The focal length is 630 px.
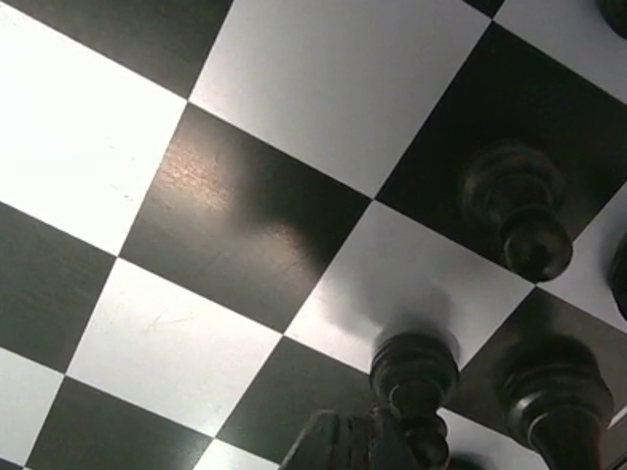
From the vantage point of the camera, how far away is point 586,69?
0.09 meters

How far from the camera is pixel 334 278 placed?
0.11m

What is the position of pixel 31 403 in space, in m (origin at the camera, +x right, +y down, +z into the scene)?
(-0.057, 0.034, 0.129)

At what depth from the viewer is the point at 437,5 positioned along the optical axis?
0.08 meters

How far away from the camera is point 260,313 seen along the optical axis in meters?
0.11

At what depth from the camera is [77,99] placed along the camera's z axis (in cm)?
9.5

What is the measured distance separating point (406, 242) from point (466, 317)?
0.061ft

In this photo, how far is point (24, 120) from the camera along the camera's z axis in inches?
3.82

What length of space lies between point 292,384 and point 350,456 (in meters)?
0.04

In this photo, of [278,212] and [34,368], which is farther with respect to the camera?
[34,368]

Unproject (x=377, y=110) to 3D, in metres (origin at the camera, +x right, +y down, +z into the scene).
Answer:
(0.009, -0.018, 0.091)

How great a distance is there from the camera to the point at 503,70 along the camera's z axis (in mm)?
86

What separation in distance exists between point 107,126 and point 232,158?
0.76 inches

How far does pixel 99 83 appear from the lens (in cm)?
9.3

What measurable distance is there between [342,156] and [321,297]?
0.03 metres

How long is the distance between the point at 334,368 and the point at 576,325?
1.73 inches

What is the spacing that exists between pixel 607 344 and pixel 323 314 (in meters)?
0.05

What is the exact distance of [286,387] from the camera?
12.0 centimetres

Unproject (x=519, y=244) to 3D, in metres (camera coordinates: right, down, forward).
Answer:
(0.025, 0.001, 0.076)

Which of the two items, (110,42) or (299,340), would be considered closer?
(110,42)

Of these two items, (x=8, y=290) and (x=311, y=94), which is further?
(x=8, y=290)
